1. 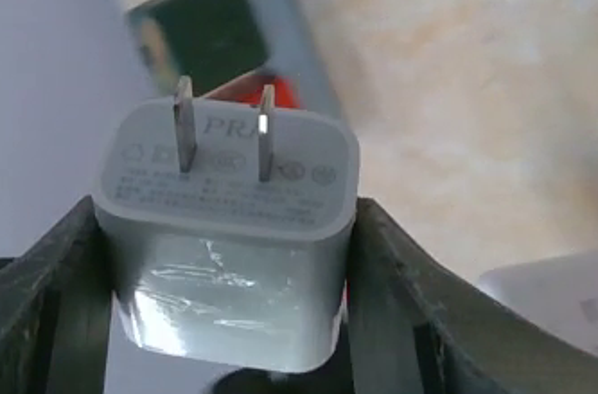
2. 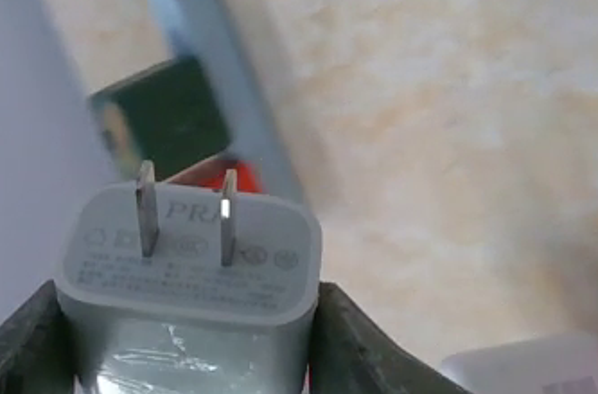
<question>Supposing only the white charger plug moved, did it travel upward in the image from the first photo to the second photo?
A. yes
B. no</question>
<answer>B.</answer>
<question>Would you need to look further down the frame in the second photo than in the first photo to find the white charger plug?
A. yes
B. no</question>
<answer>A.</answer>
